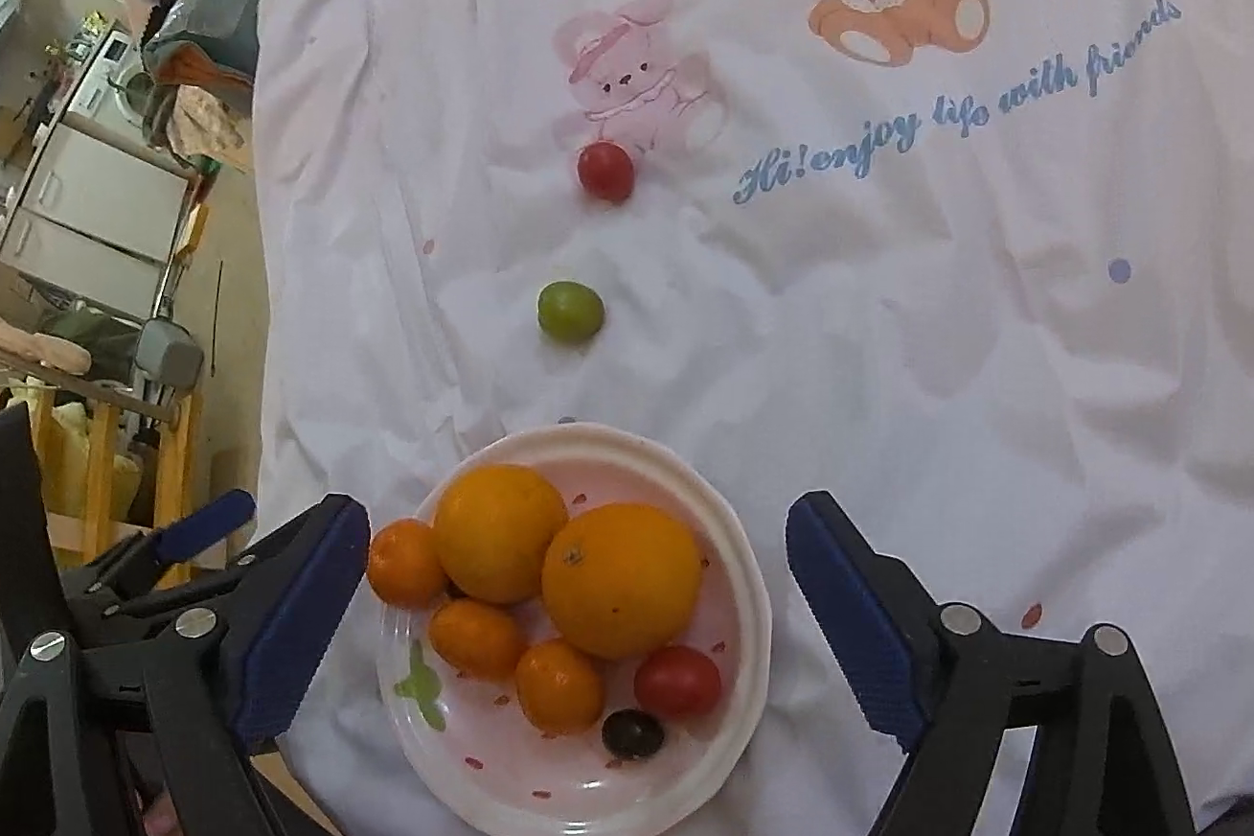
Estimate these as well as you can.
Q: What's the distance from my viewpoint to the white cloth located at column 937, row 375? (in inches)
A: About 7.9 inches
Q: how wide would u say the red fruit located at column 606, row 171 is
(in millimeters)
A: About 34 millimeters
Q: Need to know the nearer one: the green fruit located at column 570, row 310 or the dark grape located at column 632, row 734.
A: The dark grape
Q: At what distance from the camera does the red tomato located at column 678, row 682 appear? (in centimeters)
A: About 19.0 centimeters
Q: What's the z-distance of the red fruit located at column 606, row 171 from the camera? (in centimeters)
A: About 30.6 centimeters
